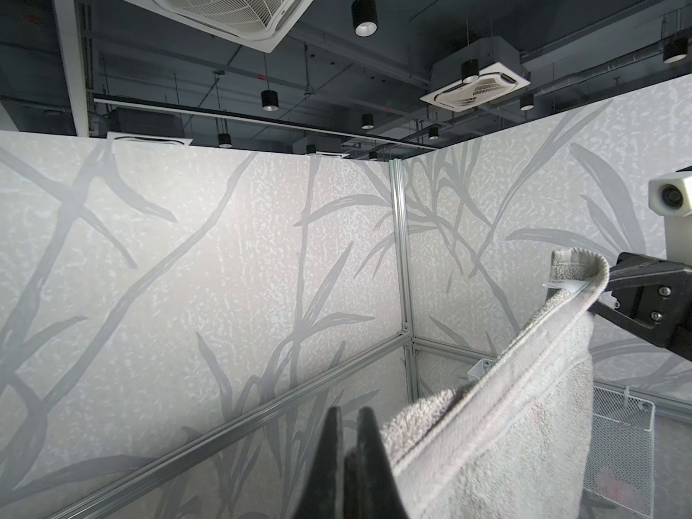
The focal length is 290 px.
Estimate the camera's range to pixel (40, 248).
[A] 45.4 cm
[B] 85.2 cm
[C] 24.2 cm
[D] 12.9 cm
A
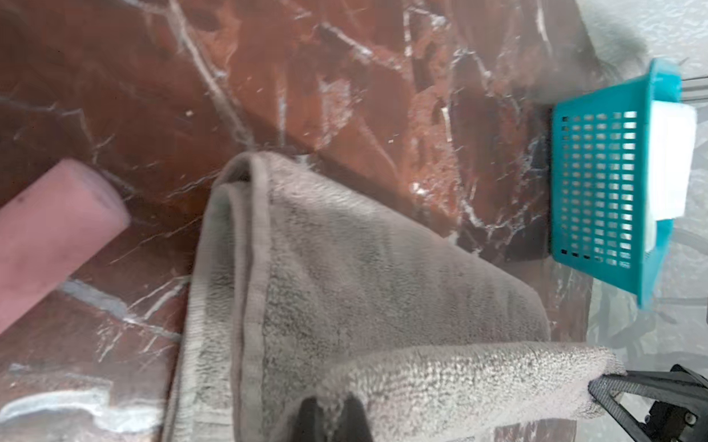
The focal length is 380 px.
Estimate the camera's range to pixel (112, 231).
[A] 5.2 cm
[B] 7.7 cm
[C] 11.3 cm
C
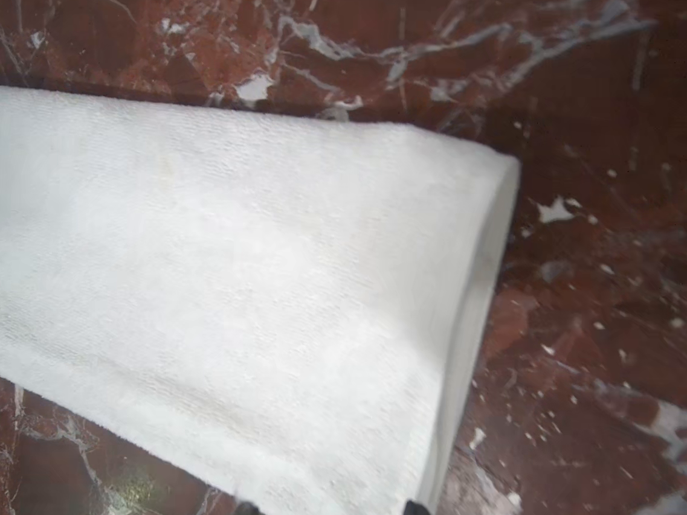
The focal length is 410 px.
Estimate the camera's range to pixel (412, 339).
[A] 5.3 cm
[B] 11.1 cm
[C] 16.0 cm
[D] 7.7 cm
C
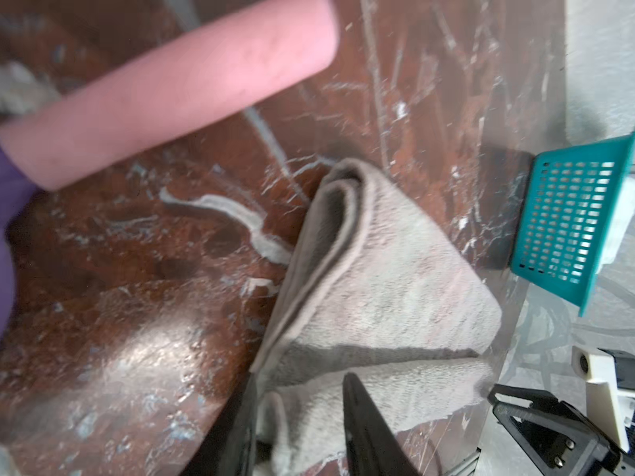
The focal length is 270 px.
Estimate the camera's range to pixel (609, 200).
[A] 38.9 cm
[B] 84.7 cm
A
